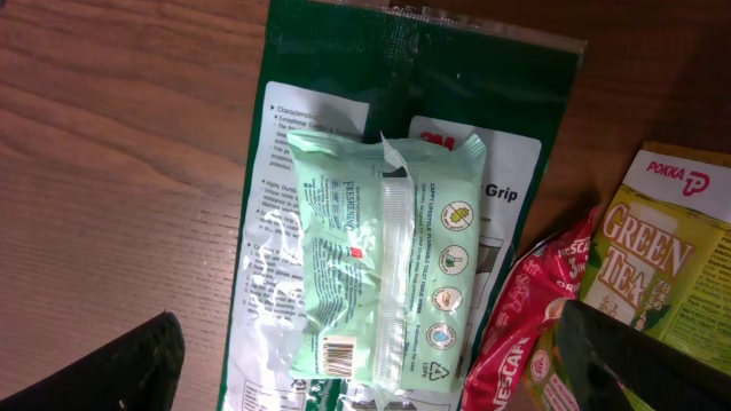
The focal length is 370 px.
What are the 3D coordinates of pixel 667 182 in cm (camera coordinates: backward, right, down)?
(-14.2, 11.5, -0.9)

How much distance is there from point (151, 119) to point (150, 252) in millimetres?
74

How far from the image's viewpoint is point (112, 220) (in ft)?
0.670

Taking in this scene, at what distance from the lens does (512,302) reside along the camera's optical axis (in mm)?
182

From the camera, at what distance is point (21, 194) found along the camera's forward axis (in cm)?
20.6

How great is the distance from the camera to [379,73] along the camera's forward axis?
0.543 feet

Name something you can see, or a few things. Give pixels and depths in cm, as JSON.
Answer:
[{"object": "packet", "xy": [377, 262], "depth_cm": 15.3}]

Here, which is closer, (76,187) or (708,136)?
(708,136)

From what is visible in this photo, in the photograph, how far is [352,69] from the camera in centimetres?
16.7

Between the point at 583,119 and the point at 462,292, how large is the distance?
0.312 feet

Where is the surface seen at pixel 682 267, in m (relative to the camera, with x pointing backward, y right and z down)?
(-0.127, 0.108, 0.021)

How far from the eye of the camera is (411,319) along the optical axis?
0.536 ft

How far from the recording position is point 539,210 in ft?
0.585

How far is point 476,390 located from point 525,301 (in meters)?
0.055

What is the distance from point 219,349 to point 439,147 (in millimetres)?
171

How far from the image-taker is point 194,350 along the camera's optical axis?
22.0cm

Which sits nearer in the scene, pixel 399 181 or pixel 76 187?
pixel 399 181

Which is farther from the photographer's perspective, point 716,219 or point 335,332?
point 335,332
